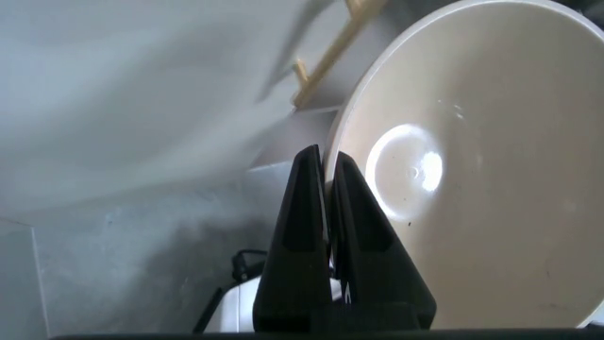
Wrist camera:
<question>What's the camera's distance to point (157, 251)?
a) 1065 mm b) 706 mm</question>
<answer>b</answer>
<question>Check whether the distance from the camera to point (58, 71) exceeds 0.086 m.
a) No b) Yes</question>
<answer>b</answer>
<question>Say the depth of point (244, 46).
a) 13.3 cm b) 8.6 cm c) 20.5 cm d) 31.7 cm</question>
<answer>c</answer>
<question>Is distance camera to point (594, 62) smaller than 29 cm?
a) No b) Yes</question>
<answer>b</answer>
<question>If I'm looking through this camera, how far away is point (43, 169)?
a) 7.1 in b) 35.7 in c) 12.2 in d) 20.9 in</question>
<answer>c</answer>
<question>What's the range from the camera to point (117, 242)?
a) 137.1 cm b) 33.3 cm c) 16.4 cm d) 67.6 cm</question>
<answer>d</answer>
